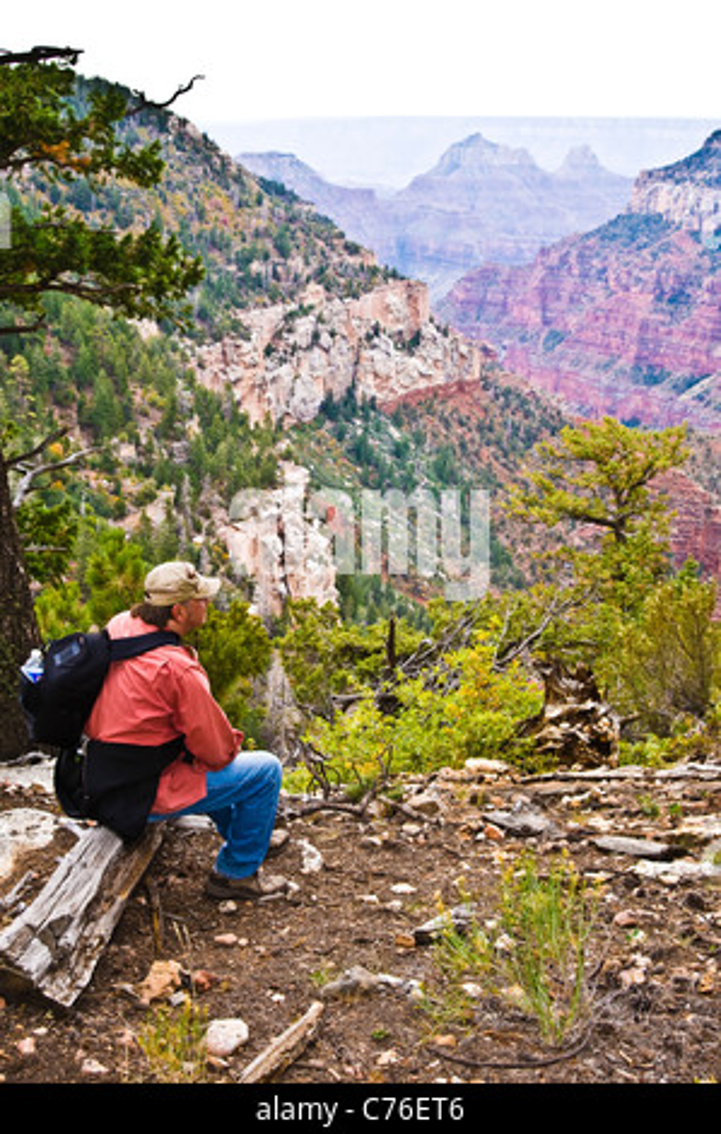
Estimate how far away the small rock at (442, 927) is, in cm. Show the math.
Edges: (413, 938), (473, 913)
Physical size ≈ 28.9 cm
Apparent size = sqrt((473 - 413)^2 + (938 - 913)^2) = 65 px
Focal length ≈ 890 px
Depth = focal length * physical size / apparent size = 890 * 28.9 / 65 = 395.7 cm
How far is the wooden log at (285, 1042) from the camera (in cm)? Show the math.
Edges: (241, 1083), (322, 1002)
Physical size ≈ 38.3 cm
Apparent size = sqrt((322 - 241)^2 + (1083 - 1002)^2) = 115 px
Depth = focal length * physical size / apparent size = 890 * 38.3 / 115 = 296.4 cm
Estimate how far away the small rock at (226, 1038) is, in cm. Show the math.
Edges: (204, 1038), (248, 1038)
Physical size ≈ 15.7 cm
Apparent size = 248 - 204 = 44 px
Depth = focal length * physical size / apparent size = 890 * 15.7 / 44 = 317.6 cm
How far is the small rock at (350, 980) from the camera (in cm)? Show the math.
Edges: (321, 989), (378, 980)
Physical size ≈ 22.7 cm
Apparent size = sqrt((378 - 321)^2 + (989 - 980)^2) = 58 px
Depth = focal length * physical size / apparent size = 890 * 22.7 / 58 = 348.3 cm
